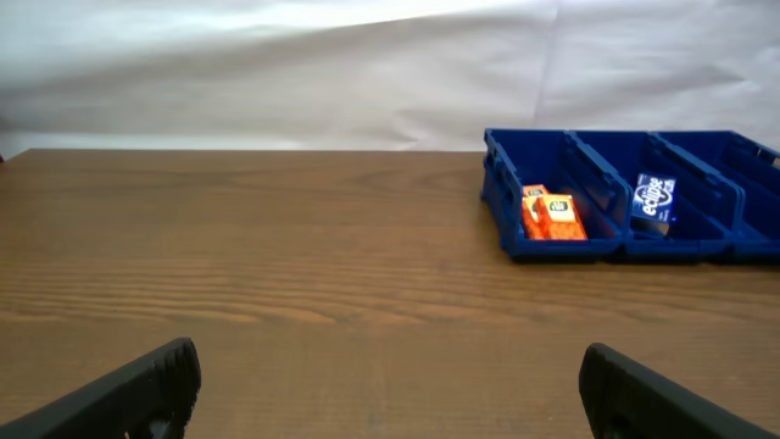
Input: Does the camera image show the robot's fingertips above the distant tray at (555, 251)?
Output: no
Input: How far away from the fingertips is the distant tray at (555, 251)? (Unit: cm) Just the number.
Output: 30.6
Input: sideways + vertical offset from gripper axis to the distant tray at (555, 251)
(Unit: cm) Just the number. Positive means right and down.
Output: 14.2, 11.1
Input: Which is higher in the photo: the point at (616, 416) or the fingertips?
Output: the fingertips
